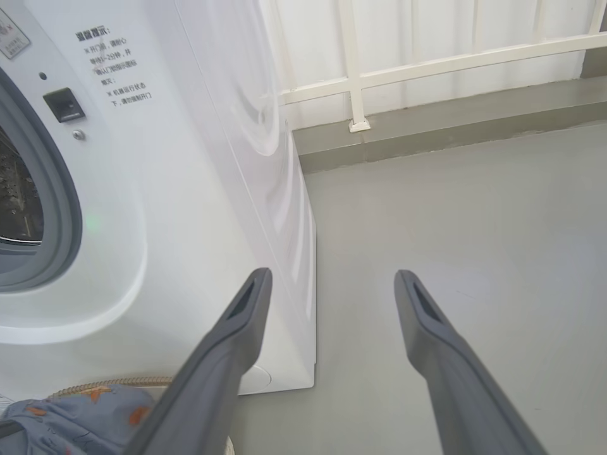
depth from camera for the spot at pixel (x=600, y=378)
Use cm. 36.4 centimetres.
Tell me how far into the scene the spot at pixel (x=300, y=404) sits, measured from the camera. Use cm. 46.1 centimetres.
Depth-wise, the spot at pixel (x=478, y=154) or the spot at pixel (x=26, y=143): which comes first? The spot at pixel (x=26, y=143).
